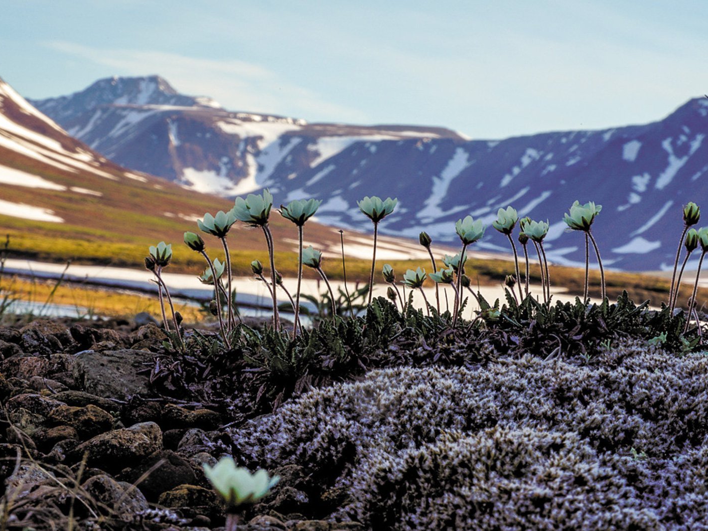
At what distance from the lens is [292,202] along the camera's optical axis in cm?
355

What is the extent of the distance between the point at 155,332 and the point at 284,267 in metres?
10.8

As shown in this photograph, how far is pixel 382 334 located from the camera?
3994 mm

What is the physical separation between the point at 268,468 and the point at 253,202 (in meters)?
1.33

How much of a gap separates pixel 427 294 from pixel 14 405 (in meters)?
10.2

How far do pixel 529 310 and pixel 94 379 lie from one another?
259cm

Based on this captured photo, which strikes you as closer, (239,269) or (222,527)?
(222,527)

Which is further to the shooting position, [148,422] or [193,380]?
[193,380]

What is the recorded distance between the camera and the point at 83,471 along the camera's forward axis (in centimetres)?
252

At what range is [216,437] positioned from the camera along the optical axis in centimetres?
326

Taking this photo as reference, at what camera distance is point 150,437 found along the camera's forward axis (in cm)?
294

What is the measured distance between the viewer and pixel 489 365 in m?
3.56

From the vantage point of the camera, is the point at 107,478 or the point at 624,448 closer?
the point at 107,478

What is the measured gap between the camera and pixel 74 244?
28118mm

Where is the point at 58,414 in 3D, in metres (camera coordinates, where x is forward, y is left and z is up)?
(3.10, 1.36, -0.69)

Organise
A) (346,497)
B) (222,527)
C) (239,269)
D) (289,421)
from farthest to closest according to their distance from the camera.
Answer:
(239,269)
(289,421)
(346,497)
(222,527)

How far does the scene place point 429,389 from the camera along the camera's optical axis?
3136 millimetres

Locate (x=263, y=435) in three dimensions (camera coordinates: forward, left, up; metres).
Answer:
(3.21, 0.43, -0.81)

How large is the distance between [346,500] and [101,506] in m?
0.94

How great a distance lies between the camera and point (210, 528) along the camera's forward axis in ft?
7.72

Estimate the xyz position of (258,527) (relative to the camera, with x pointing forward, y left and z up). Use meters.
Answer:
(2.27, 0.32, -0.88)

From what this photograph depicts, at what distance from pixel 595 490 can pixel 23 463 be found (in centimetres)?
207

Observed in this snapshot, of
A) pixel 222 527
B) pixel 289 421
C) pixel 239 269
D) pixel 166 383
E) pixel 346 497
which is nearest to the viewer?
pixel 222 527
